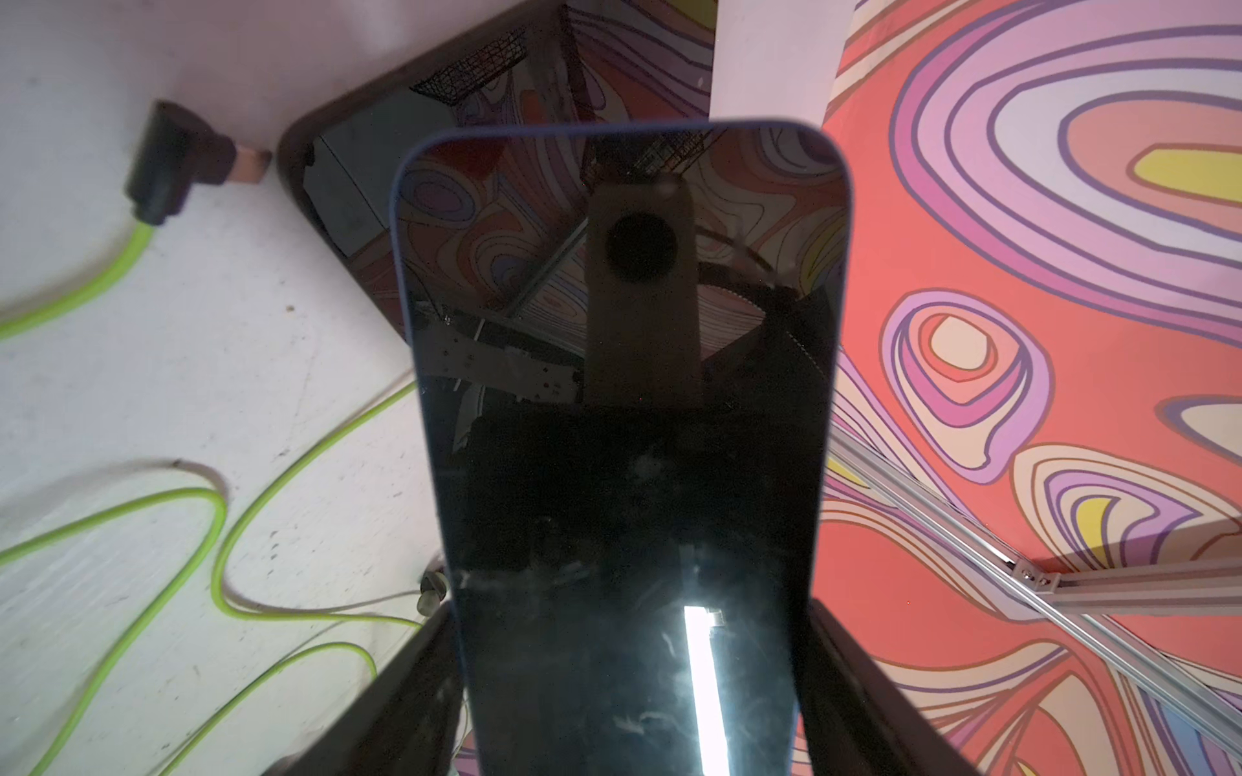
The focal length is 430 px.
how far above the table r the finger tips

The drop is 4.2 inches.

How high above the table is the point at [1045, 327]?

It's 8.2 inches up.

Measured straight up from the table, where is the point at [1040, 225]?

It's 6.1 inches up.

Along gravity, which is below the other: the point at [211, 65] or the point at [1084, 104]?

The point at [211, 65] is lower.

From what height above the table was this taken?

The camera is at 4.5 inches.

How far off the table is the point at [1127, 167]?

Its height is 6.7 inches.

